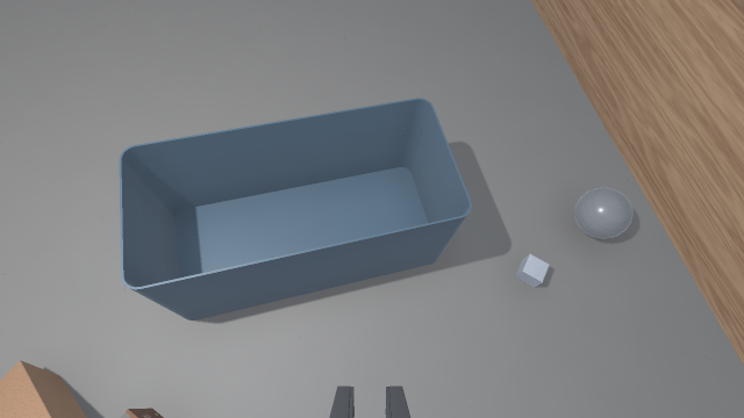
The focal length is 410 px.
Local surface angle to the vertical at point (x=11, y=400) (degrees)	61
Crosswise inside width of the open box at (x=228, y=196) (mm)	123
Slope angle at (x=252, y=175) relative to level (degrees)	90
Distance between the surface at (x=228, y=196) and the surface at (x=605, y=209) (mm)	405
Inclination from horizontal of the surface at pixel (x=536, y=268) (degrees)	1
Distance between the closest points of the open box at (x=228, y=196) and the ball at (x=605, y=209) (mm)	157
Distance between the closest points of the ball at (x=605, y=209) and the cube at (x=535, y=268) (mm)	62
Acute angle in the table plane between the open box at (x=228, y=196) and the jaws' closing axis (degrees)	14
